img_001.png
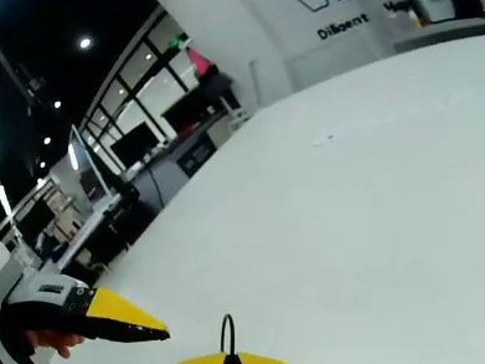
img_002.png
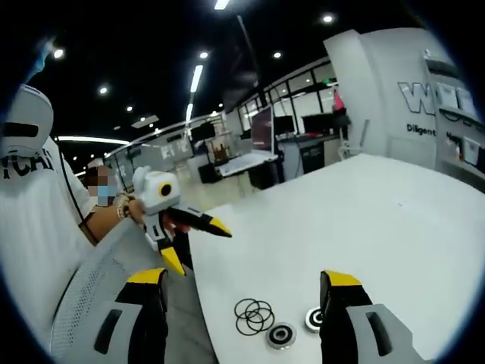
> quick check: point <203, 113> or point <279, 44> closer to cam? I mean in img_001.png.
point <279, 44>
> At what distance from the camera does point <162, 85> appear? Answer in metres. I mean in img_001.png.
3.55 meters
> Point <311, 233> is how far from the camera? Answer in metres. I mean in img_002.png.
0.35 meters
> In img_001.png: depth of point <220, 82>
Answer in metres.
2.35 meters
